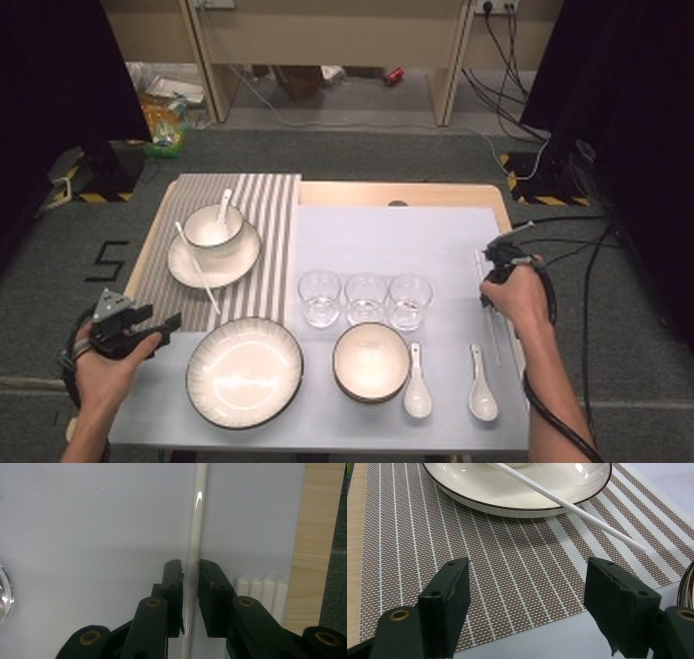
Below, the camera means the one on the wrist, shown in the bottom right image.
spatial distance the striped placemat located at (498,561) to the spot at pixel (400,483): 138 mm
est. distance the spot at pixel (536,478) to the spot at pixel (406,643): 208 mm
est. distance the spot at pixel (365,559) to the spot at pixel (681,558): 258 mm
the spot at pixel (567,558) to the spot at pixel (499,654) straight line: 90 mm
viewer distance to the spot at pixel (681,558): 193 mm
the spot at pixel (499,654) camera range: 130 mm
